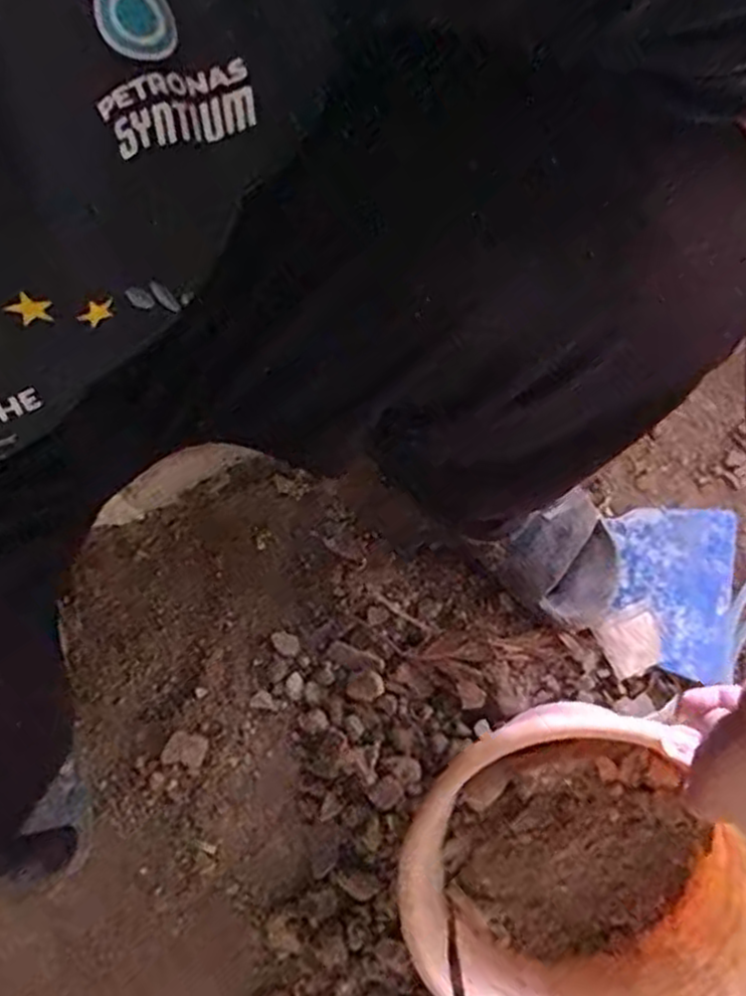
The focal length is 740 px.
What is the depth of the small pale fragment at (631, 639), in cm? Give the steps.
Opposite edges: (610, 615), (643, 675)
Physical span ≈ 6.5 cm
Span in the image = √((643 - 610)² + (675 - 615)²) = 68 px
Depth = focal length × physical span / span in the image = 740 × 6.5 / 68 = 70.7 cm
